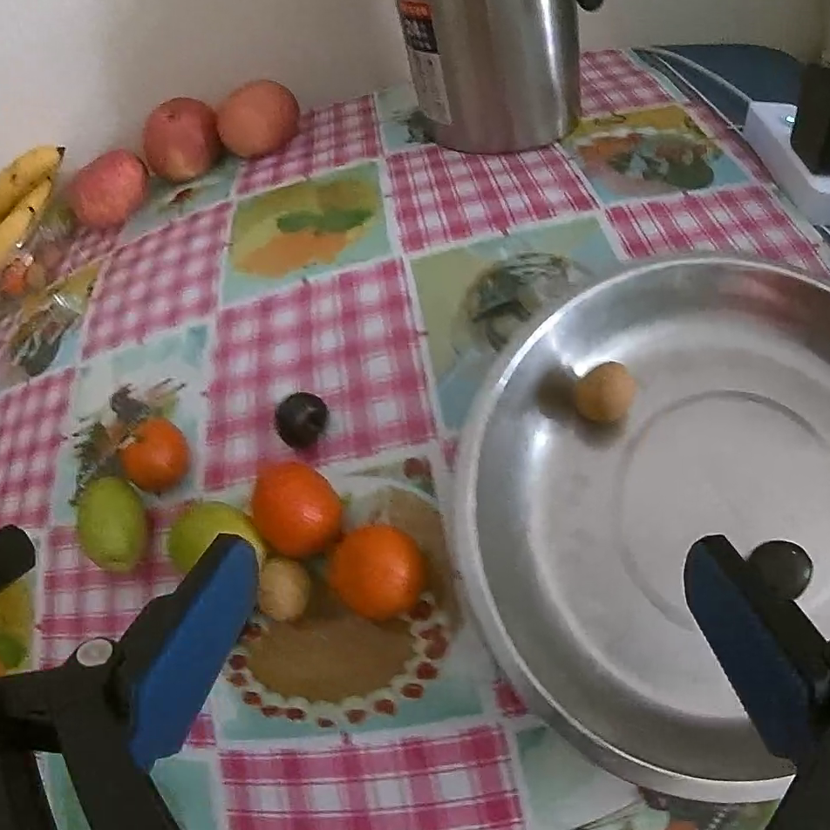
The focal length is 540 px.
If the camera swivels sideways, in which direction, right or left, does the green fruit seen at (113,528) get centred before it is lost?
left
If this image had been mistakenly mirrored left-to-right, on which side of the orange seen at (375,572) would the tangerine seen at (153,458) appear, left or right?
right
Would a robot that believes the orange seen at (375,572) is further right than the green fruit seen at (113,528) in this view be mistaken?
no
